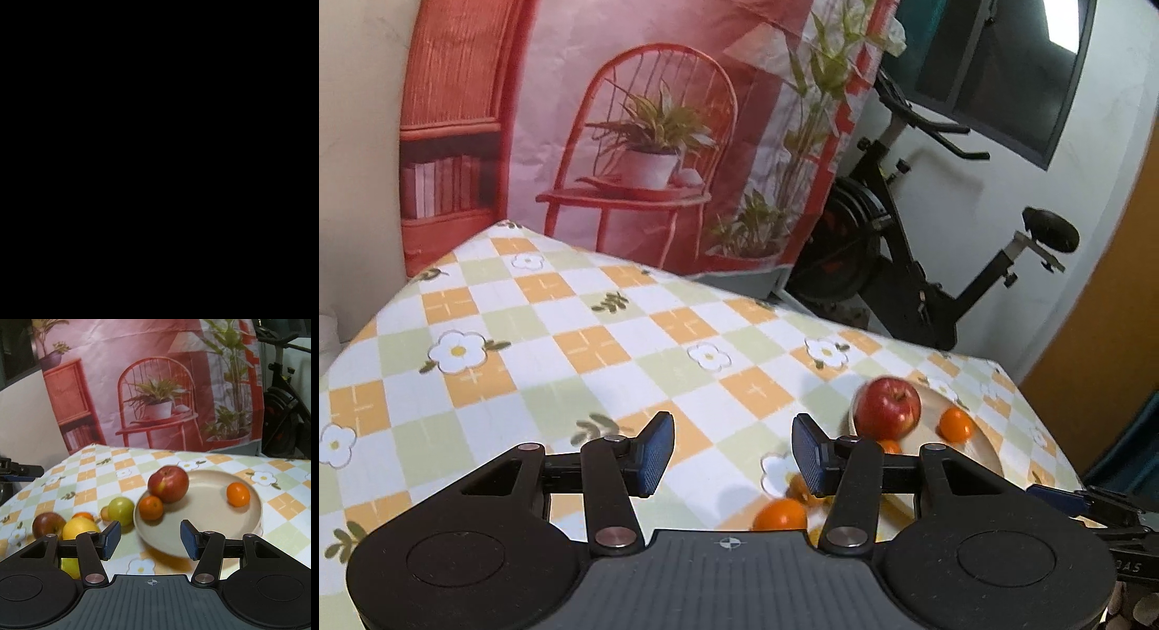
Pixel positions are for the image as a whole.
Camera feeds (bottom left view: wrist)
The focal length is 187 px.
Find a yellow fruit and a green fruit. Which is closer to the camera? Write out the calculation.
Yellow fruit: pixel (79, 528), depth ≈ 23.8 cm
Green fruit: pixel (121, 507), depth ≈ 27.8 cm
Depths: 23.8 < 27.8
Closer to the camera: yellow fruit
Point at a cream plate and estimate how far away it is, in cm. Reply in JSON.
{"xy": [209, 480], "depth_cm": 33.2}
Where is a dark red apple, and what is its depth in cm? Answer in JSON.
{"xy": [48, 525], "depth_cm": 24.6}
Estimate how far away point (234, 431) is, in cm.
105.2
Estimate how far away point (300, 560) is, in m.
0.16
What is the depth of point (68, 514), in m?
0.35
